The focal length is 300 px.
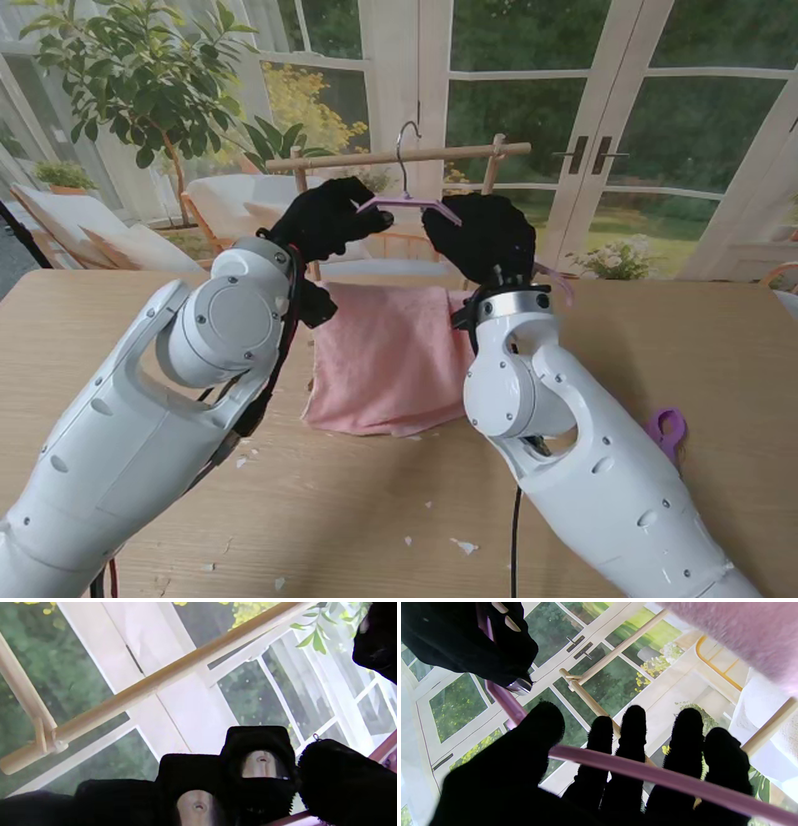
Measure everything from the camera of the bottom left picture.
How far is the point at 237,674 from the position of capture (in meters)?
0.483

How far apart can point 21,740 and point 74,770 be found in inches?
2.95

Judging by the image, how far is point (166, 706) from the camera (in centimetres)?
43.9

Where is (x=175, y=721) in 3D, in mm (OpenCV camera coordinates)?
(-35, 11, 444)

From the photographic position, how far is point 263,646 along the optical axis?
0.503 m

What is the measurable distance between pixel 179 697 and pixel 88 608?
17.0cm

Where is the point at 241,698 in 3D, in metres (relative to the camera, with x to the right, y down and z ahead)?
(0.069, -0.023, 0.485)

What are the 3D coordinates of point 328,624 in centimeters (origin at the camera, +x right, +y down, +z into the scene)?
(23.5, -15.9, 55.7)

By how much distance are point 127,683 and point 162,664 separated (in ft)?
0.193

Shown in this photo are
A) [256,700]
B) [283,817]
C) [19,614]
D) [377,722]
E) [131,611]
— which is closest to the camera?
[283,817]

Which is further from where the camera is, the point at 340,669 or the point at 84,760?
the point at 340,669

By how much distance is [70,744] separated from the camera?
39.0 centimetres

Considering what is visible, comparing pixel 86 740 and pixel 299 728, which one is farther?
pixel 299 728

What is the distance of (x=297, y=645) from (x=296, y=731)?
5.88 inches

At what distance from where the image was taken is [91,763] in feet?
1.316

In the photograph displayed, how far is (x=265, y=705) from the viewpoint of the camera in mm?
500

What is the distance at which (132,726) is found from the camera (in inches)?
16.51

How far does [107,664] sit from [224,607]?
0.199 m

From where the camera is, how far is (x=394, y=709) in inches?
23.65

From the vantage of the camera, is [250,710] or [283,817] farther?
[250,710]

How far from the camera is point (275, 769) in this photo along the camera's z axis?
82 millimetres

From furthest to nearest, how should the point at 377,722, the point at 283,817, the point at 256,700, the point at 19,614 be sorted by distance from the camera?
the point at 377,722 → the point at 256,700 → the point at 19,614 → the point at 283,817

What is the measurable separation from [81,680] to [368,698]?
512mm
